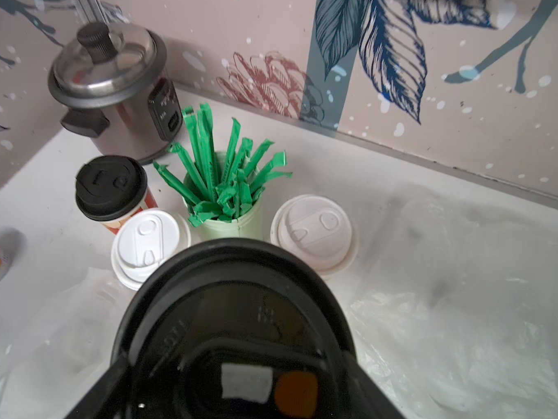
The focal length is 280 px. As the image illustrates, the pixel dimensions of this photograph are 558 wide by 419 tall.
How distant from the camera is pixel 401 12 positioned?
0.44 m

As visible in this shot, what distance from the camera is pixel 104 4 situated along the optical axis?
1.995ft

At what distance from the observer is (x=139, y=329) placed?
80 mm

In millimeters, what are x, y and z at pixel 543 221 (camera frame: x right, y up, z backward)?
(420, -18, -524)

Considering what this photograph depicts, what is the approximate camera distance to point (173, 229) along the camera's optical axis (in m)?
0.28

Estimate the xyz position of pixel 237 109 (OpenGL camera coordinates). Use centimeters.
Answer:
(-10.0, 21.6, -63.0)

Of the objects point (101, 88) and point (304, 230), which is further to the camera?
point (101, 88)

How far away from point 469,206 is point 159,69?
56.8 centimetres

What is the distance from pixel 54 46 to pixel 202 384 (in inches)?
32.14

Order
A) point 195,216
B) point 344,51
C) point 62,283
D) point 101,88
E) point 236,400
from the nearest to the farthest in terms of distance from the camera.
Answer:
1. point 236,400
2. point 195,216
3. point 101,88
4. point 62,283
5. point 344,51

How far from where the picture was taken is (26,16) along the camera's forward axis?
50.2cm

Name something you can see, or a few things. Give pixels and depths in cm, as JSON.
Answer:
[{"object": "straw cup", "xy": [227, 226], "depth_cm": 32.6}]

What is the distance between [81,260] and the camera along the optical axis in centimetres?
44.0

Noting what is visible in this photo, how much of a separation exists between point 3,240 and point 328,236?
59.3cm

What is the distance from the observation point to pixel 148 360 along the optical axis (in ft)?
0.25

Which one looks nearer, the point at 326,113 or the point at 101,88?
the point at 101,88

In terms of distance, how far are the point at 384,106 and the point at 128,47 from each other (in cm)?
46.9

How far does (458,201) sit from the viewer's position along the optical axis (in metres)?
0.53
